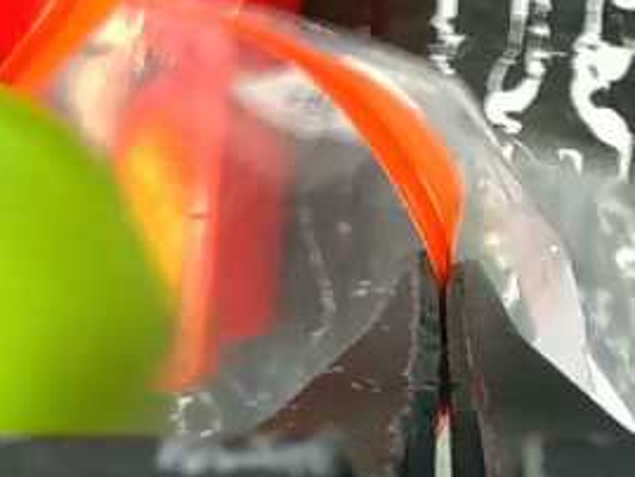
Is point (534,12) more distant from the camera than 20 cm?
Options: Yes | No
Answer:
Yes
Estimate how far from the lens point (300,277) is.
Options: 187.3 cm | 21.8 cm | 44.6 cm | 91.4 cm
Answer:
44.6 cm
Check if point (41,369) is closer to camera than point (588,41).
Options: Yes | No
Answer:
Yes
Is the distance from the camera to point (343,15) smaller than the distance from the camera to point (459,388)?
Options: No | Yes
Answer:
No
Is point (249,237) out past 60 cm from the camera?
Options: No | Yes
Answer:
No
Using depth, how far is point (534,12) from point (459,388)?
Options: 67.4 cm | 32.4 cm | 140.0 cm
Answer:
32.4 cm
